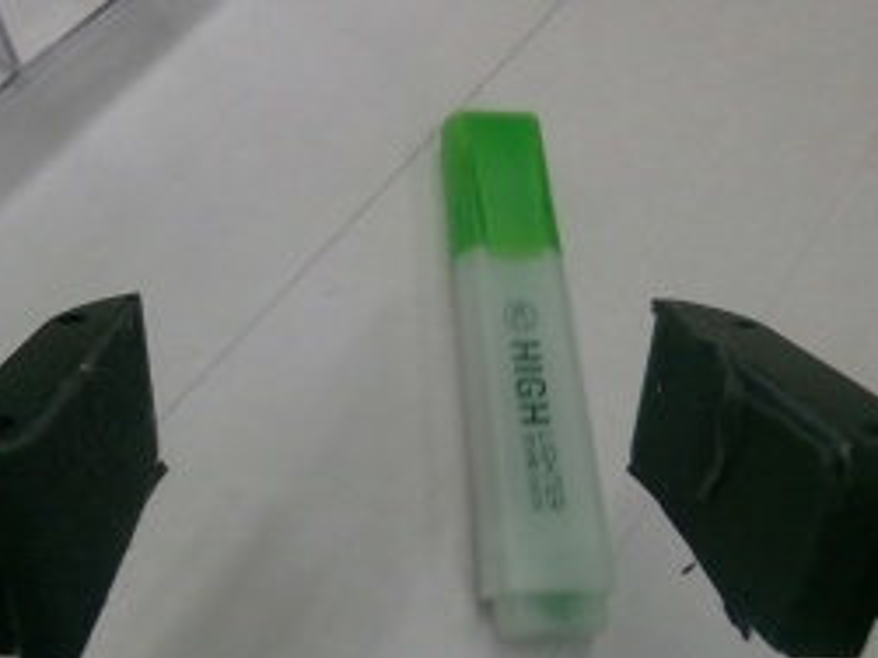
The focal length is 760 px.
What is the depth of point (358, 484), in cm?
15.9
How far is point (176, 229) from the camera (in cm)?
17.8
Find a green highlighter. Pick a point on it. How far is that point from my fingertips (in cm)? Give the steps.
Where the fingertips would meet: pixel (380, 387), depth ≈ 10.8 cm
Green highlighter: pixel (526, 407), depth ≈ 15.1 cm
Forward = object depth - fingertip depth = 15.1 - 10.8 = 4.3 cm
Right of the fingertips ≈ 3.1 cm
Down from the fingertips ≈ 0.2 cm
Straight-line distance = √(forward² + right² + down²) = √(4.3² + 3.1² + 0.2²) = 5.3 cm
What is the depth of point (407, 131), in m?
0.193
